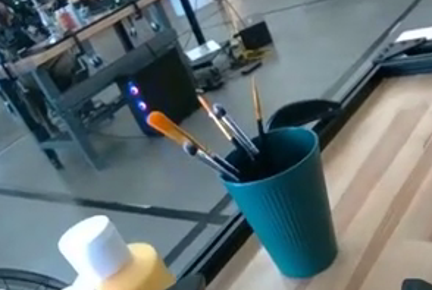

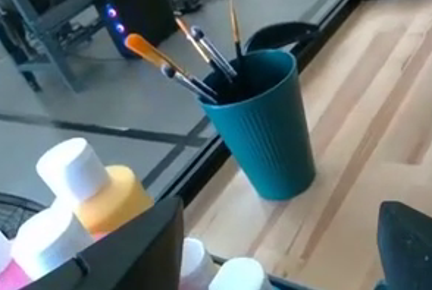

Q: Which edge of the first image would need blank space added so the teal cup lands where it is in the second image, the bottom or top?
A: bottom
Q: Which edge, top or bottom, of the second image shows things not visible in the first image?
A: bottom
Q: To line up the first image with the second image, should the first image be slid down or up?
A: up
